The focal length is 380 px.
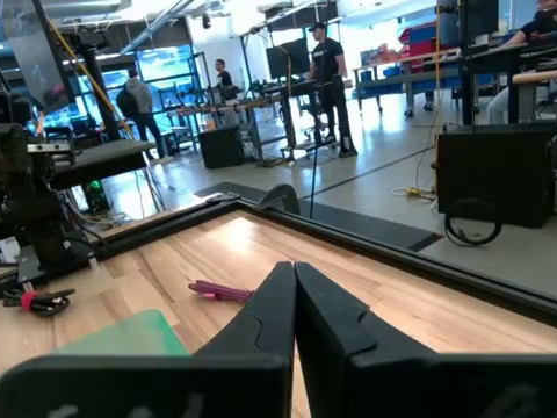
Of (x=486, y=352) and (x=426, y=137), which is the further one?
(x=426, y=137)

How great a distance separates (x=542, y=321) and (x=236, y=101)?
501.6 centimetres

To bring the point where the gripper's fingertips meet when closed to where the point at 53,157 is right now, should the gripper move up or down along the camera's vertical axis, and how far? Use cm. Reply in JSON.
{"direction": "up", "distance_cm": 9.1}

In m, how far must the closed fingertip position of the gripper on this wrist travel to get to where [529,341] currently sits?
0.32

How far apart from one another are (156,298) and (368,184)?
3170mm

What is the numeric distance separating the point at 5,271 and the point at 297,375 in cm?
63.7

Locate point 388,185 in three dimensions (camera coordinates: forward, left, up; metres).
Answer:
(3.358, -0.964, 0.209)

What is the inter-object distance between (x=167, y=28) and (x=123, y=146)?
5061mm

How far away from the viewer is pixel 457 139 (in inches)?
89.30

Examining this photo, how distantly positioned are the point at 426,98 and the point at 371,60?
1.15 meters

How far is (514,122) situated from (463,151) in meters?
0.54

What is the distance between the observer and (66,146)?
496mm

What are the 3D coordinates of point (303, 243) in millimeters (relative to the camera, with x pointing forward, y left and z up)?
(595, -39, -54)

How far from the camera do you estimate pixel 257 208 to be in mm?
740

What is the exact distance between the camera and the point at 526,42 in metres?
2.44

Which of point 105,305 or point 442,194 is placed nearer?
point 105,305

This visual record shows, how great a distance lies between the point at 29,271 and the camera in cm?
62.5

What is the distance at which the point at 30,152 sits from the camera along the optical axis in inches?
18.80

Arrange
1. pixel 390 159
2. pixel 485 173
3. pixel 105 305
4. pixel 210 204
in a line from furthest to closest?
pixel 390 159
pixel 485 173
pixel 210 204
pixel 105 305

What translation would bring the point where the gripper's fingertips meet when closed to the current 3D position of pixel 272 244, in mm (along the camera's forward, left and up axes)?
(501, 17, -38)

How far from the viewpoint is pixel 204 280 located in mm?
533

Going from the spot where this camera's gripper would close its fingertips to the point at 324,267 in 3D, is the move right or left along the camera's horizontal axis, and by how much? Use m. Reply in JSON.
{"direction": "right", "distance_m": 0.056}

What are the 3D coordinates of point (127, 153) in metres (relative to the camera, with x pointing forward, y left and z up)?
(1.026, 0.422, 0.153)

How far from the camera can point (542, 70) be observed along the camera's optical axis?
207.9 centimetres

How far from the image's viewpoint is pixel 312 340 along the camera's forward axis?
0.268 ft

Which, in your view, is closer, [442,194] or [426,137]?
[442,194]

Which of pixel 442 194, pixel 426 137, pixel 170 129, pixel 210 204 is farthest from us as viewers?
pixel 170 129
